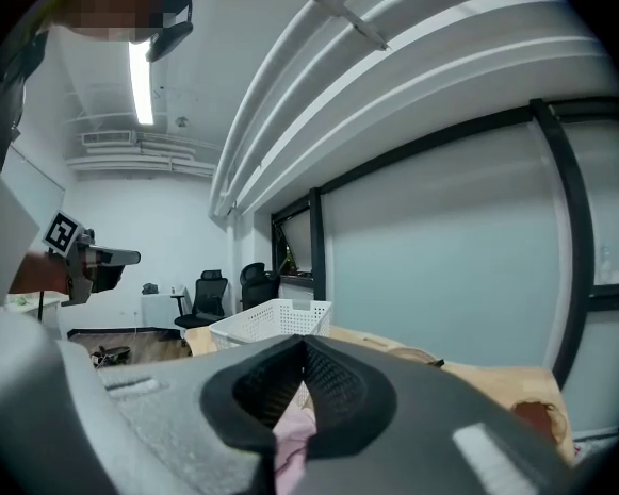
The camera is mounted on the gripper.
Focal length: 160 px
**Question:** depth check: the spot at pixel (334, 175) beyond the spot at pixel (424, 322)? (Y/N)
**Answer:** Y.

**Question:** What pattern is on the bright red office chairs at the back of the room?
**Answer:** The office chairs at the back are black, not bright red, and no pattern is visible on them.

**Question:** depth of the spot at pixel (179, 137)
Answer in centimetres. Digits only.
**Answer:** 194.9

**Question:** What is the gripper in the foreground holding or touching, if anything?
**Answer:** It appears to be holding a piece of soft pink fabric.

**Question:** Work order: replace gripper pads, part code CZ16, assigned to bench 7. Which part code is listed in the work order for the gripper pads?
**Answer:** The part code listed is CZ16.

**Question:** Is the spot at pixel (211, 204) more in the foreground than the basket near (272, 318)? (Y/N)
**Answer:** N.

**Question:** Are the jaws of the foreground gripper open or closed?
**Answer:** The jaws look closed, with their tips together.

